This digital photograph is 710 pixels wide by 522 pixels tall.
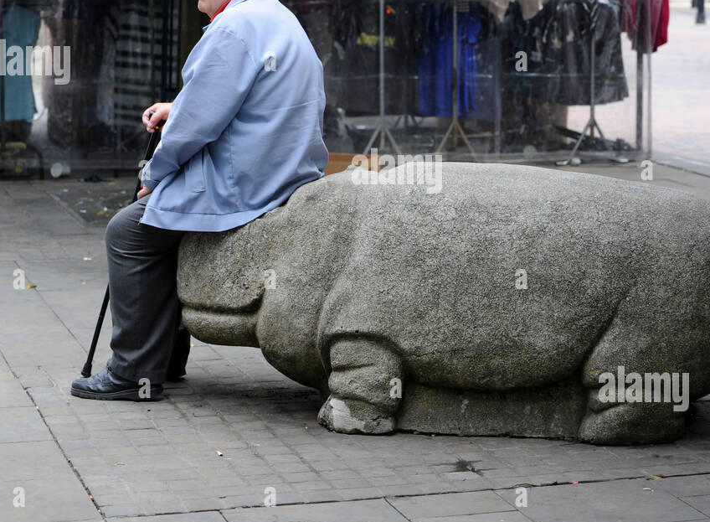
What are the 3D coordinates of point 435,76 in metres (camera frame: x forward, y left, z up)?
(12.90, -0.70, 1.59)

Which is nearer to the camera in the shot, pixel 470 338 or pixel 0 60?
pixel 470 338

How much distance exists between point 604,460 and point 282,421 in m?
1.28

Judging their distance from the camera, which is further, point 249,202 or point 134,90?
point 134,90

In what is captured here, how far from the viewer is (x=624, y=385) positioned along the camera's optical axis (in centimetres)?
537

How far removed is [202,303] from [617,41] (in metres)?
8.05

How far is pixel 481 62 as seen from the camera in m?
12.9

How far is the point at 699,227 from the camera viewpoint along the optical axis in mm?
5373

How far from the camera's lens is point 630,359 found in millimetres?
5321

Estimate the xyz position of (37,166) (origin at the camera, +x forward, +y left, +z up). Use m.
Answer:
(12.36, 2.60, 0.78)

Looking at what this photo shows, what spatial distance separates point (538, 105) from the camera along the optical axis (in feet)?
43.2

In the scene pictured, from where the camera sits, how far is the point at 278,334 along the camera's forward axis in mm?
5640

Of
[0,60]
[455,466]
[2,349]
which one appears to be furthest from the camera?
[0,60]

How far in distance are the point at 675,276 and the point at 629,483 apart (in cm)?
76

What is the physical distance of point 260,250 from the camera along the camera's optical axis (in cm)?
565

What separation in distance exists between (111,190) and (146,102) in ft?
3.58

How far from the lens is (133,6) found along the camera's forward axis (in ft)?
40.4

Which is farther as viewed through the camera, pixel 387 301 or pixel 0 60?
pixel 0 60

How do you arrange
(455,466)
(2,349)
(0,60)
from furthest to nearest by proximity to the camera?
(0,60), (2,349), (455,466)

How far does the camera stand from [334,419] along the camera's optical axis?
564cm

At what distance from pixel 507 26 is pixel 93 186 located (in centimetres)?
381

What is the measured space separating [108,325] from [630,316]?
306 centimetres

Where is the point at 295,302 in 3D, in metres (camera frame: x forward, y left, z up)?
(5.58, 0.22, -0.15)
